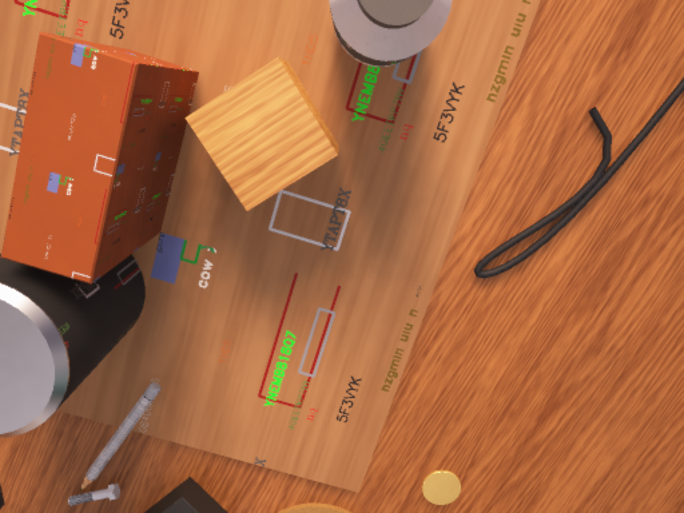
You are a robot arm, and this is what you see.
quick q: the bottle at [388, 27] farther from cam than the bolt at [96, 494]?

no

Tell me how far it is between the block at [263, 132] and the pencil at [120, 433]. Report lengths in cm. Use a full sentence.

The vector from the block at [263, 132] to the pencil at [120, 433] has a length of 21.8 cm.

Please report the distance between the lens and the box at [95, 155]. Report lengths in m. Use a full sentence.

The box at [95, 155] has a depth from the camera of 0.240 m.

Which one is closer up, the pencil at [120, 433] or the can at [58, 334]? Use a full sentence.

Between the can at [58, 334] and the pencil at [120, 433], the nearer to the camera turns out to be the can.

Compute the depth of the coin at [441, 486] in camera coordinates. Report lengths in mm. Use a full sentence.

In camera coordinates, the coin at [441, 486] has a depth of 394 mm.

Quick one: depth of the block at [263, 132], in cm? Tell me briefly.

The block at [263, 132] sits 28.4 cm from the camera.

